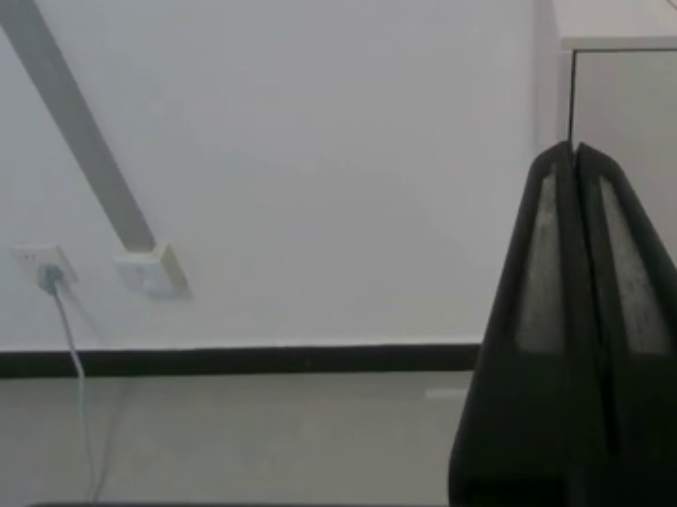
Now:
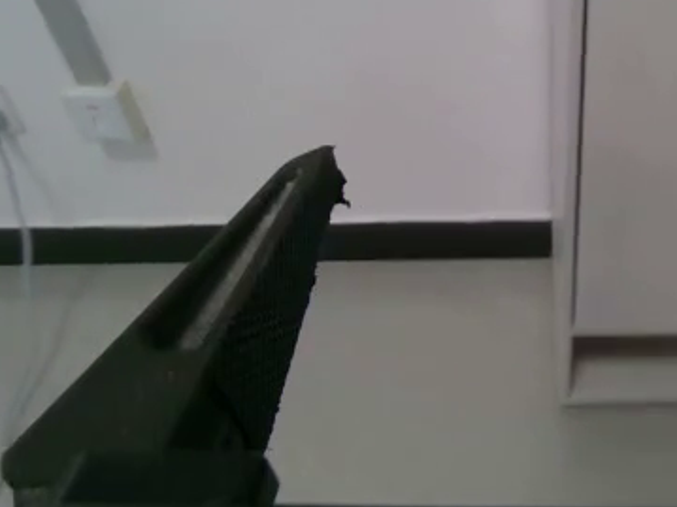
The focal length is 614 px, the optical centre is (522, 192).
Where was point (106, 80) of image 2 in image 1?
[152, 246]
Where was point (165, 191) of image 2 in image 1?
[198, 322]
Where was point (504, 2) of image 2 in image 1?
[495, 196]
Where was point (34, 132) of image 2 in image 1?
[86, 282]
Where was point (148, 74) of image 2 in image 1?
[188, 243]
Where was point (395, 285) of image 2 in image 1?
[398, 397]
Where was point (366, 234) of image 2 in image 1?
[373, 353]
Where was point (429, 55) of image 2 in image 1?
[430, 231]
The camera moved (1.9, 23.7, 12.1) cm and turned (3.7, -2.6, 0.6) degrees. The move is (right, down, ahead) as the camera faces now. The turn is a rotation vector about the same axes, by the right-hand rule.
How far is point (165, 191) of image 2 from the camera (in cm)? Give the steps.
Same point in image 1: (198, 322)
Lens distortion: small
Corrected for the turn = (198, 322) rotated by (-3.7, 2.6, -0.6) degrees = (230, 364)
Parallax in y = 364 - 191 = 173 px
Pixels from centre = 364 - 192 = 172 px
Depth = (focal length * move down - pixels from centre * move ahead) / parallax = (614 * 23.7 - 172 * 12.1) / 173 = (14551.8 - 2081.2) / 173 = 12470.6 / 173 = 72.1 cm
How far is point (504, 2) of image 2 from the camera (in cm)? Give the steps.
Same point in image 1: (495, 196)
Lens distortion: small
Corrected for the turn = (495, 196) rotated by (-3.7, 2.6, -0.6) degrees = (523, 236)
Parallax in y = 236 - 2 = 234 px
Pixels from centre = 236 - 192 = 44 px
Depth = (focal length * move down - pixels from centre * move ahead) / parallax = (614 * 23.7 - 44 * 12.1) / 234 = (14551.8 - 532.4) / 234 = 14019.4 / 234 = 59.9 cm
